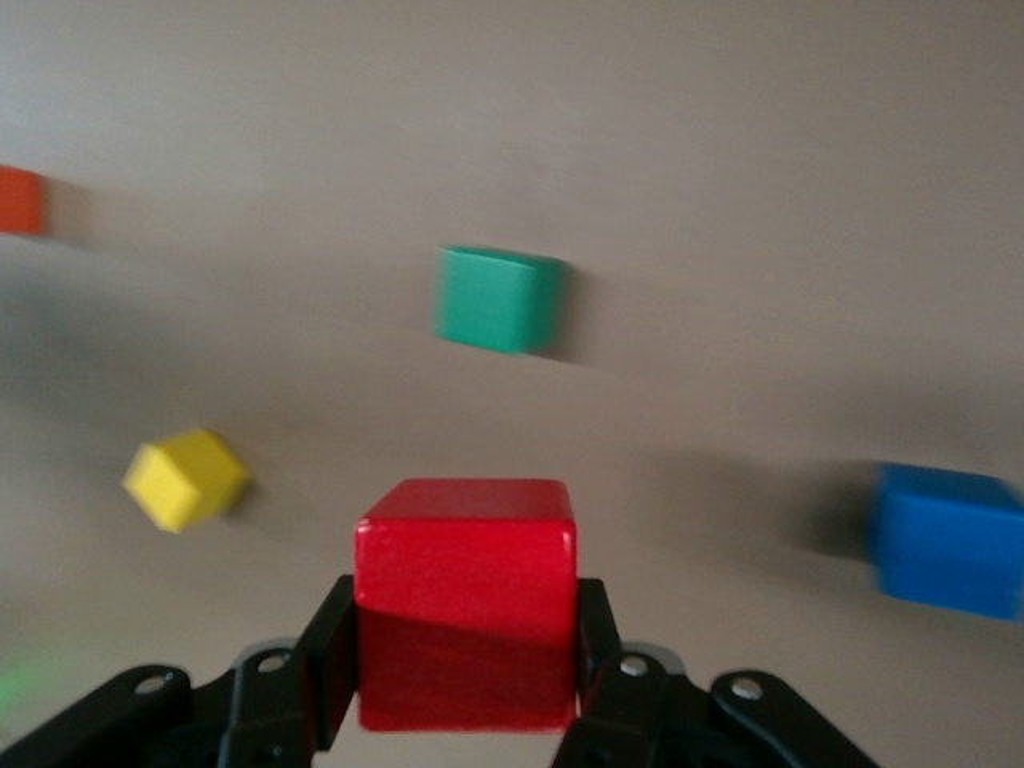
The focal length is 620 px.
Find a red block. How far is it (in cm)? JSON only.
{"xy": [466, 592], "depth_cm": 13.5}
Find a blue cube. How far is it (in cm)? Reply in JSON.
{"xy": [948, 536], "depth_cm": 25.9}
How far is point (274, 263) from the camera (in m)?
0.426
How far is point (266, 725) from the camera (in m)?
0.094
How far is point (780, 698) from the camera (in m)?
0.104
